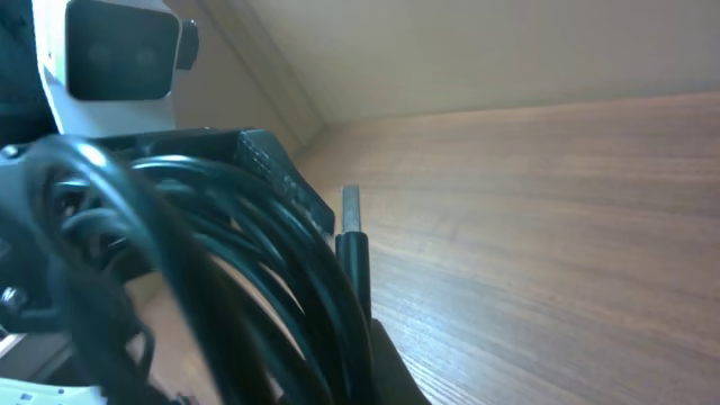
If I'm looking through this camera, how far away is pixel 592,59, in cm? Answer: 56.8 centimeters
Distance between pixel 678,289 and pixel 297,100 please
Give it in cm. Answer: 97.5 centimeters
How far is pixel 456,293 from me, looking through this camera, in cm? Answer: 46.7 centimeters
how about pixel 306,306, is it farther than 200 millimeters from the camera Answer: no
